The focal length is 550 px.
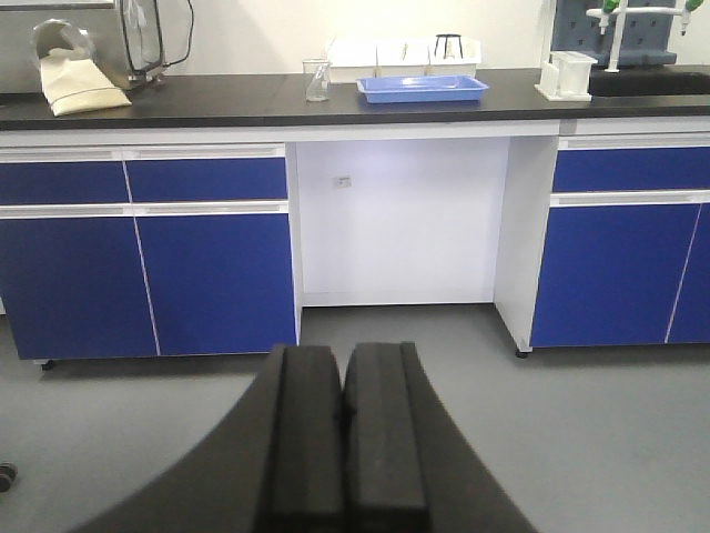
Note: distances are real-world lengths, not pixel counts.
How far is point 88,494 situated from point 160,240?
600 millimetres

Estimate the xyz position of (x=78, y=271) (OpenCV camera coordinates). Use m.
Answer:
(-0.683, 0.076, 1.429)

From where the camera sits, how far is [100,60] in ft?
4.59

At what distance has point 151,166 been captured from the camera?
4.347 ft

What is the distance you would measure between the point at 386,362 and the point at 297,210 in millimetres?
1566

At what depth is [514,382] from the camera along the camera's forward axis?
1.53 m

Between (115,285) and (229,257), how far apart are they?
1.027 ft

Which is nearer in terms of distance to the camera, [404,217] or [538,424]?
[538,424]

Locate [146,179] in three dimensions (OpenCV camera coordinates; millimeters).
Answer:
(-473, -154, 1338)

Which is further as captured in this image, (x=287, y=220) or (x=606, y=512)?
(x=287, y=220)

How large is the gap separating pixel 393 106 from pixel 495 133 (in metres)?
0.25

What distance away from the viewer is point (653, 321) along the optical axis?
1.51 meters

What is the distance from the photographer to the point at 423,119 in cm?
126.4

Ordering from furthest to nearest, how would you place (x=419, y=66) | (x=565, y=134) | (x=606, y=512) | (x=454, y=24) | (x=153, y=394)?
(x=454, y=24) > (x=419, y=66) > (x=153, y=394) > (x=565, y=134) > (x=606, y=512)

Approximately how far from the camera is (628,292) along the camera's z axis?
1.48m

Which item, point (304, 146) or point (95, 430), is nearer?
point (95, 430)

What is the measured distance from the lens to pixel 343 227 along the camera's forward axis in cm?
177.2

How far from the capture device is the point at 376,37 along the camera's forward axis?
74.10 inches

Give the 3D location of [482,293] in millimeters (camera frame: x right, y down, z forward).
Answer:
(489, 177, 1873)

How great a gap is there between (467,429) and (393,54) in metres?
1.12

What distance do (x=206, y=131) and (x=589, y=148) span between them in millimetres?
916

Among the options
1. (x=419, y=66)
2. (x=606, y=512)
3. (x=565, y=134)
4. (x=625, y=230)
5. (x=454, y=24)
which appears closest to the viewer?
(x=606, y=512)

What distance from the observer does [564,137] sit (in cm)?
130.2
